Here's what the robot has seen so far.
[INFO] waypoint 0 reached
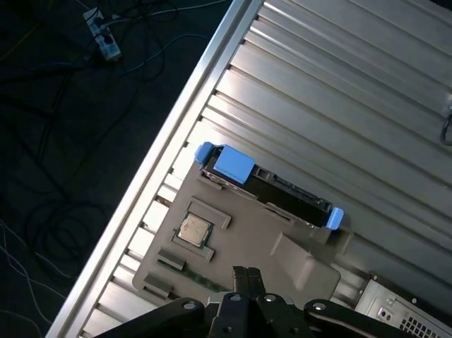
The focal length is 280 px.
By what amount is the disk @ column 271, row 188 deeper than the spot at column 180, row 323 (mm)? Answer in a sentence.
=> I'd say 111 millimeters.
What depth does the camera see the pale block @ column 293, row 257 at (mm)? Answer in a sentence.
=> It's 270 millimeters away.
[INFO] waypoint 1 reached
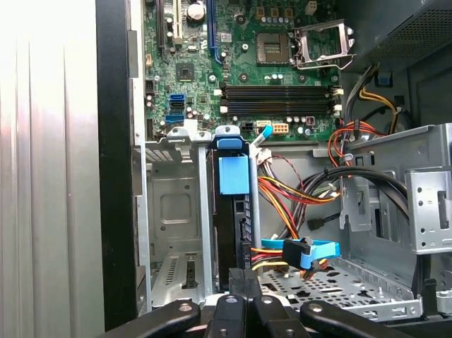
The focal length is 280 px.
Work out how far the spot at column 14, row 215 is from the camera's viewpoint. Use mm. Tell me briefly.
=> About 322 millimeters.
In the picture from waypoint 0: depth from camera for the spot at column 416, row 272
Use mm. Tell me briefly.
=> Maybe 367 millimeters.
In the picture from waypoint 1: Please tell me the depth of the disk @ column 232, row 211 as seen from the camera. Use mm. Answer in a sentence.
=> The camera is 199 millimeters from the disk @ column 232, row 211.
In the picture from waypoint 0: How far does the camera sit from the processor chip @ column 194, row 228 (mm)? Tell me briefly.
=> About 347 millimeters from the camera.
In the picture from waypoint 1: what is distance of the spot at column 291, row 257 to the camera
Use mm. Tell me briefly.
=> Estimated at 163 millimeters.
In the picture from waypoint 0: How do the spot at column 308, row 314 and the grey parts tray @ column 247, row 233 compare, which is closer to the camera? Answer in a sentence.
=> It looks like the spot at column 308, row 314 is nearer.
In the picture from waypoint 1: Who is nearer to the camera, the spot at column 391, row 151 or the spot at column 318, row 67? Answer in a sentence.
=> The closer one is the spot at column 391, row 151.
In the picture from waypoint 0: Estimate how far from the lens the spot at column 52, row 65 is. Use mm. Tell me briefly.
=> About 1100 millimeters from the camera.
